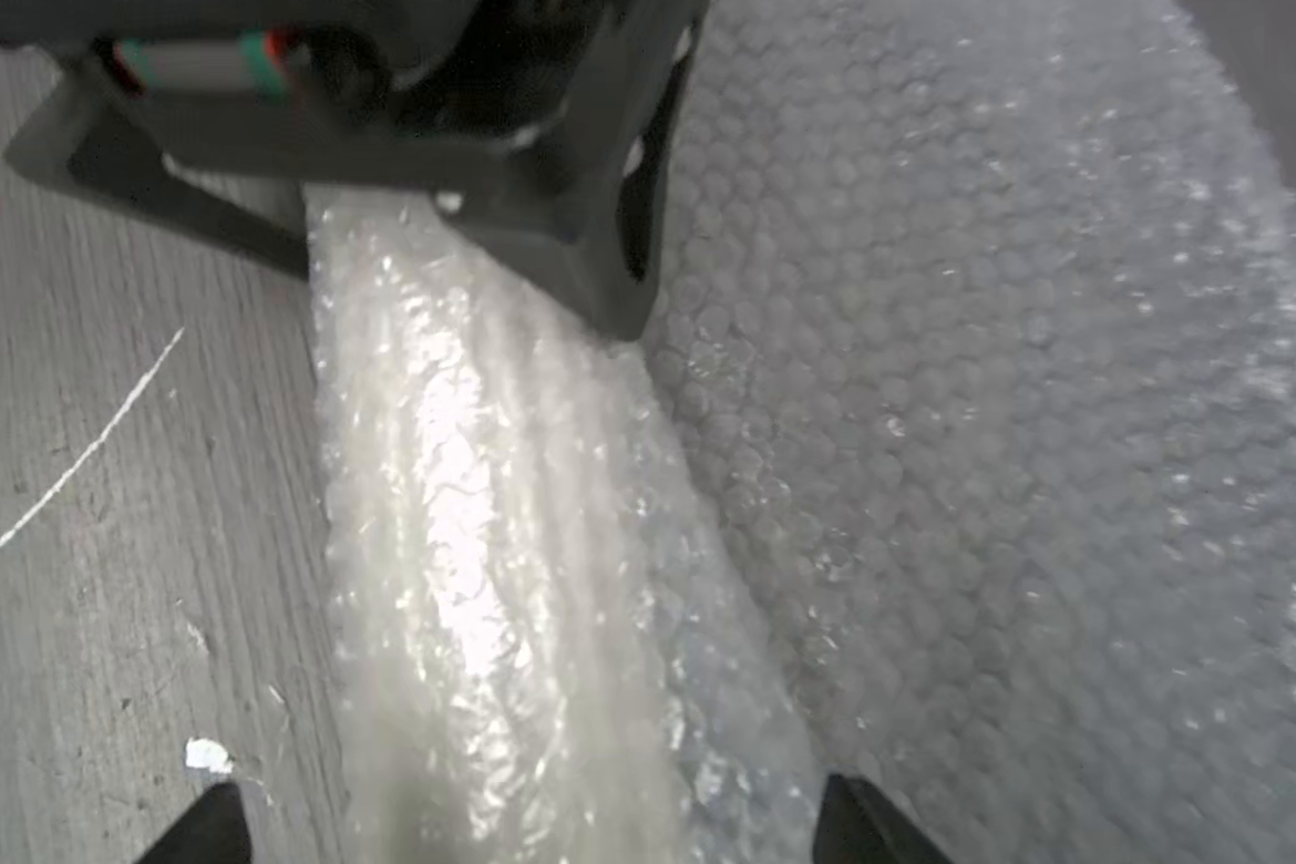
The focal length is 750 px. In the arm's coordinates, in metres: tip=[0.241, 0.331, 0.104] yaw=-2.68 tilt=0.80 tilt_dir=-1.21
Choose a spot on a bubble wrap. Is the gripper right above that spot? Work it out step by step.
Bubble wrap: pixel (904, 256)
Where the gripper would land: (520, 746)
Offset right in the picture ≈ 0.103 m
Offset up in the picture ≈ 0.117 m
Picture right, in the arm's axes = (cos(yaw), sin(yaw)) = (cos(-2.68), sin(-2.68)) = (-0.895, -0.445)
Picture up, in the arm's axes = (-sin(yaw), cos(yaw)) = (0.445, -0.895)
Move = offset right * picture right + offset up * picture up = 0.103 * (-0.895, -0.445) + 0.117 * (0.445, -0.895) = (-0.040, -0.151) m
Target = tip + move = (0.241, 0.331) + (-0.040, -0.151) = (0.201, 0.180) m
Distance to move = sqrt((-0.040)^2 + (-0.151)^2) = 0.156 m
Lined up (within 0.02 m)? 0.156 >= 0.02, so no
